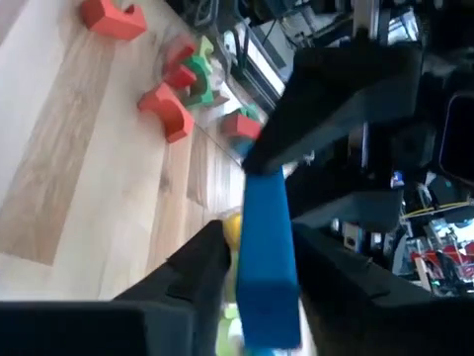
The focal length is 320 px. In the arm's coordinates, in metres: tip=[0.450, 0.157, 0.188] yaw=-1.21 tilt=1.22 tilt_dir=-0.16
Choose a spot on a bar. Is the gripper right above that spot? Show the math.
Bar: pixel (266, 237)
Going straight down, the gripper lands at: (10, 306)
Gap right in the picture ≈ -0.017 m, after correcting for the viewing angle (in raw pixels, the point is right of the landing spot)
Gap up in the picture ≈ -0.011 m, after correcting for the viewing angle (in raw pixels, the point is above the landing spot)
Picture right, in the arm's axes = (cos(yaw), sin(yaw)) = (cos(-1.21), sin(-1.21)) = (0.353, -0.936)
Picture up, in the arm's axes = (-sin(yaw), cos(yaw)) = (0.936, 0.353)
Move = gap right × picture right + gap up × picture up = -0.017 × (0.353, -0.936) + (-0.011) × (0.936, 0.353) = (-0.016, 0.012) m
New position = tip + move = (0.450, 0.157) + (-0.016, 0.012) = (0.434, 0.169) m
Length of the move = √((-0.016)² + 0.012²) = 0.02000 m
Lined up (within 0.02 m)? 0.02000 ≥ 0.02, so no
